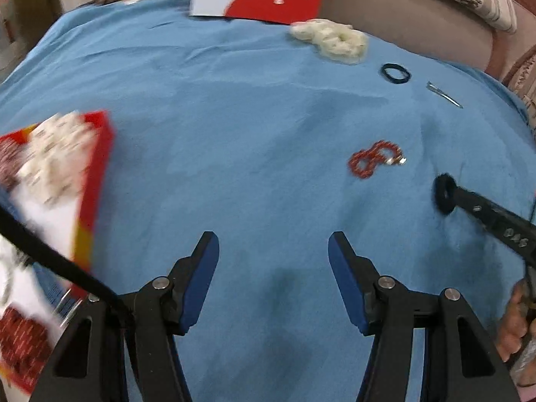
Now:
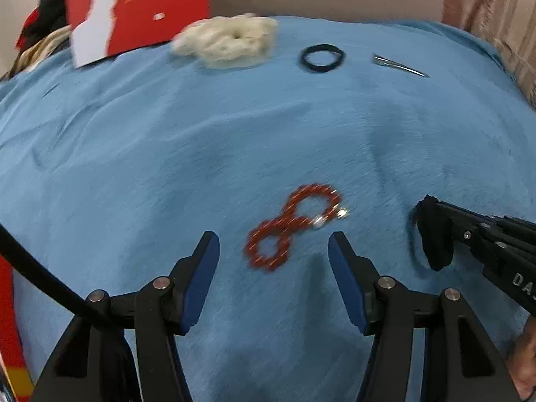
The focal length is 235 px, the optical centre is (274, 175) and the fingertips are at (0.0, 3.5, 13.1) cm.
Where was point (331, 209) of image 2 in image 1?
[396, 157]
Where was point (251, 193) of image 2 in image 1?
[354, 134]
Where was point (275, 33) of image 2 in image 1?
[367, 45]
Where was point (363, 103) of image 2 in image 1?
[419, 109]
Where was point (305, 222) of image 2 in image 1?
[383, 159]
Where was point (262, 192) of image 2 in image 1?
[360, 136]
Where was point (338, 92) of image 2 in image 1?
[404, 98]
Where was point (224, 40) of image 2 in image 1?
[335, 39]
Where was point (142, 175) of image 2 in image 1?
[288, 102]
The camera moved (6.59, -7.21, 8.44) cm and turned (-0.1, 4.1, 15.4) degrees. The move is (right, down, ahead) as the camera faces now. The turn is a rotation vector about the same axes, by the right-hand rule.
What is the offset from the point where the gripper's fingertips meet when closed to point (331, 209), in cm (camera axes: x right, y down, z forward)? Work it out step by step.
In image 1: (396, 157)
Lens distortion: too large to triangulate
Estimated depth ~ 14.5 cm
Right of the camera = (x - centre x) * depth / focal length = (331 - 274) * 14.5 / 235 = 3.5 cm
Down from the camera = (y - centre y) * depth / focal length = (209 - 175) * 14.5 / 235 = 2.1 cm
From the fingertips = (right, down, depth) - fingertips = (3.5, 2.1, 14.5) - (0.0, 3.5, 13.1) = (3.5, -1.4, 1.4) cm
If I closed now, would that point be between the fingertips? no
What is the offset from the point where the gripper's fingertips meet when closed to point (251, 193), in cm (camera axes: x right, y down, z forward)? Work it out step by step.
In image 1: (354, 134)
Lens distortion: small
Corrected for the turn = (354, 134) rotated by (0.1, -4.1, -15.4) degrees = (322, 117)
Shift in y = 117 - 193 = -76 px
Pixels from centre = 117 - 175 = -58 px
Depth = (focal length * move down - pixels from centre * move ahead) / shift = (235 * (-7.21) - (-58) * 8.44) / (-76) = (-1694.35 - (-489.52)) / (-76) = -1204.83 / (-76) = 15.9 cm
Right of the camera = (x - centre x) * depth / focal length = (251 - 274) * 15.9 / 235 = -1.6 cm
Down from the camera = (y - centre y) * depth / focal length = (193 - 175) * 15.9 / 235 = 1.2 cm
From the fingertips = (right, down, depth) - fingertips = (-1.6, 1.2, 15.9) - (0.0, 3.5, 13.1) = (-1.6, -2.3, 2.8) cm
If I closed now, would that point be between the fingertips? no
